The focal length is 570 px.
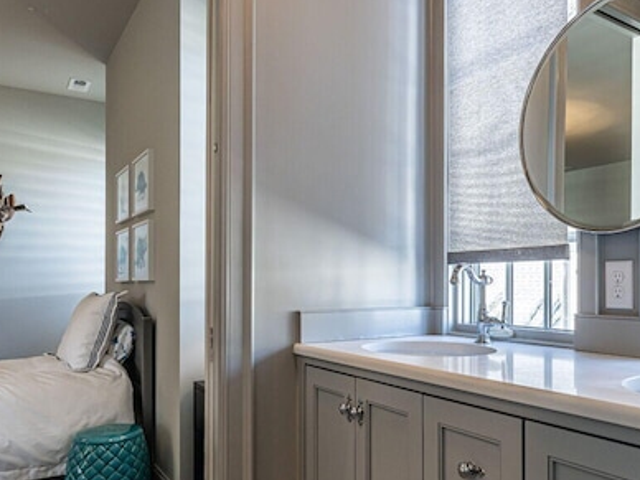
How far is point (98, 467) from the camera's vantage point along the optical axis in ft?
8.20

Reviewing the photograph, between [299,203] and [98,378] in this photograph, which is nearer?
[299,203]

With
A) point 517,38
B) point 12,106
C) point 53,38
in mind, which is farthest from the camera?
point 12,106

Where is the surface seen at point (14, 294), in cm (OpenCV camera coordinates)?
(-257, 48, 513)

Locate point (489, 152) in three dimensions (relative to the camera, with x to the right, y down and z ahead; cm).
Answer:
(58, -30, 189)

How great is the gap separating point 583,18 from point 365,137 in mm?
734

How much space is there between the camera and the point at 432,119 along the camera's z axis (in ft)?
6.81

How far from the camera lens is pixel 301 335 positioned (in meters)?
1.72

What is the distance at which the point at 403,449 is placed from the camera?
1256 millimetres

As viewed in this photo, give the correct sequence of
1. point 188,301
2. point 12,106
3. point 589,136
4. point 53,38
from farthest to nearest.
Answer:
point 12,106
point 53,38
point 188,301
point 589,136

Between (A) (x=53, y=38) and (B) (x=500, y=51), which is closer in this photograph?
(B) (x=500, y=51)

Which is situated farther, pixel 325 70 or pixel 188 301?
pixel 188 301

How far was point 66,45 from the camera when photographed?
4.34 m

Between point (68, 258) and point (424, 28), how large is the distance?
4.25 meters

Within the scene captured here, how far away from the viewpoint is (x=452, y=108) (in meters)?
2.06

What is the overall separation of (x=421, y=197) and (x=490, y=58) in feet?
1.71

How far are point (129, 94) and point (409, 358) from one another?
305 cm

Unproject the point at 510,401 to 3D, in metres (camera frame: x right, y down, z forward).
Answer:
(0.34, 0.29, 0.97)

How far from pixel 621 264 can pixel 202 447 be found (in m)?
1.87

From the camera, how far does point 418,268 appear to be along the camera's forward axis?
2.02m

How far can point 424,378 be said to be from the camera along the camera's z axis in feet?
3.84

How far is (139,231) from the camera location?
3.35m

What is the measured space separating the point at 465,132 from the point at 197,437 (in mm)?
1733
